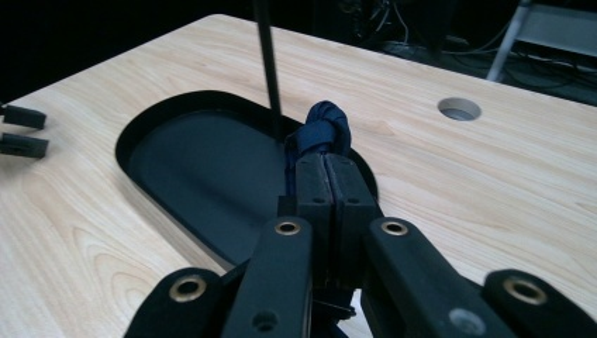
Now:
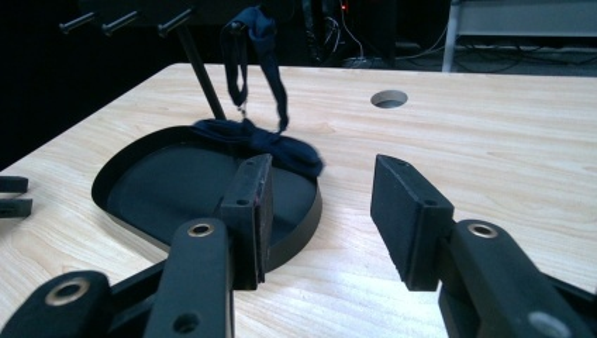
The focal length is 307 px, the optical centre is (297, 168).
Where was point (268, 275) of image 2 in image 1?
hidden
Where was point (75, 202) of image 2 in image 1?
[94, 153]
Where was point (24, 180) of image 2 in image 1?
[42, 116]
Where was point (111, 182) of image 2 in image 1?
[136, 140]
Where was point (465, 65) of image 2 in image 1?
[513, 74]
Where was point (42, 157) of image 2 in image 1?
[64, 91]
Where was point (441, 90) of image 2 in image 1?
[522, 112]
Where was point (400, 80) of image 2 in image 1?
[473, 89]
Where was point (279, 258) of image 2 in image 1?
hidden
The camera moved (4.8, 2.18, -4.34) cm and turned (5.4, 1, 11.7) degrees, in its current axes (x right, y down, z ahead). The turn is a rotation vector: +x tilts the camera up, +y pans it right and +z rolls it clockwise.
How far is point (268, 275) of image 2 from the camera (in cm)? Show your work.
Match in image 1: hidden, so can't triangulate
Estimated depth: about 26.1 cm
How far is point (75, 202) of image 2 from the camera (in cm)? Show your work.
Match in image 1: (94, 153)
Lens distortion: small
Without the rotation = (94, 153) rotated by (-5.4, -1, -11.7) degrees = (89, 225)
Parallax in y = 225 - 202 = 23 px
Pixels from centre = 225 - 168 = 57 px
Depth = (focal length * move down - pixels from centre * move ahead) / parallax = (307 * 2.18 - 57 * (-4.34)) / 23 = (669.26 - (-247.38)) / 23 = 916.64 / 23 = 39.9 cm
